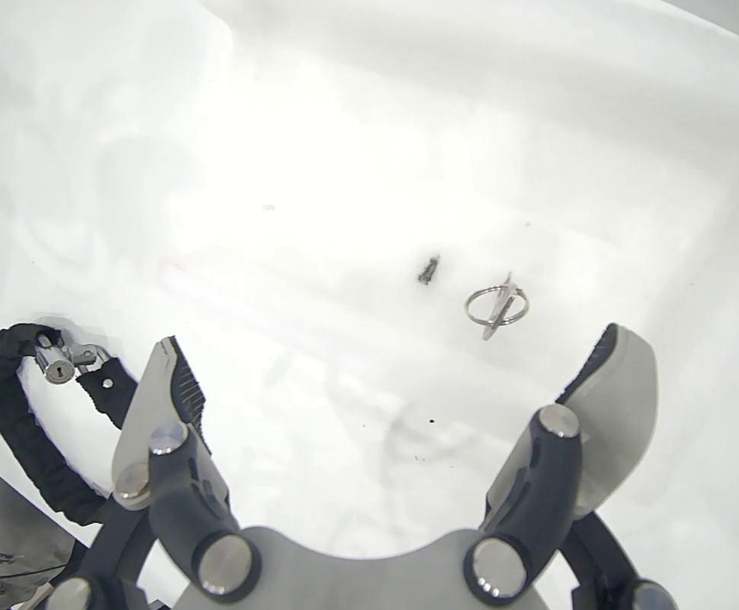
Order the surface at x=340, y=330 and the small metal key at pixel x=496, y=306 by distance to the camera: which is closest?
It looks like the small metal key at pixel x=496, y=306 is nearer.
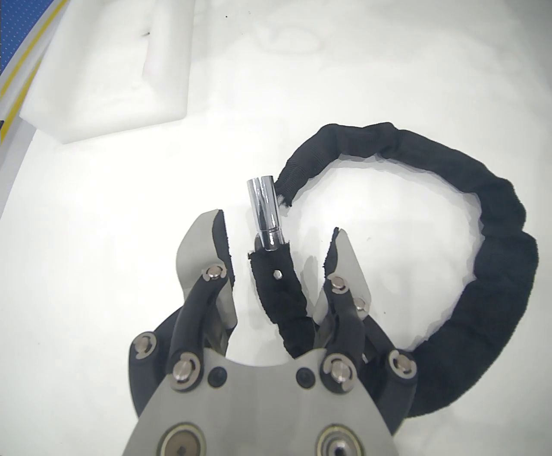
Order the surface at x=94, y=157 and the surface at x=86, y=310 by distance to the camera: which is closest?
It looks like the surface at x=86, y=310 is nearer.
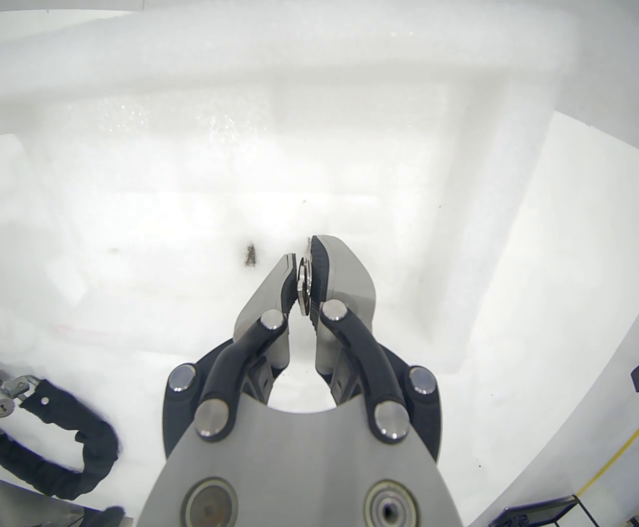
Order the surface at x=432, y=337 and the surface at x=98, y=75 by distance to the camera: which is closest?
It looks like the surface at x=98, y=75 is nearer.
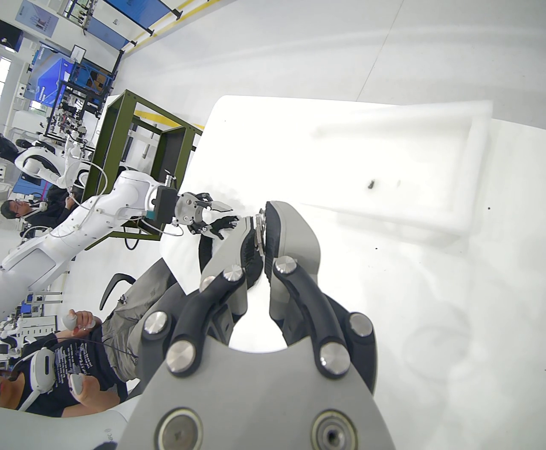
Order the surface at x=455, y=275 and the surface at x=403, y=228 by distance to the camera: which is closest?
It looks like the surface at x=455, y=275 is nearer.
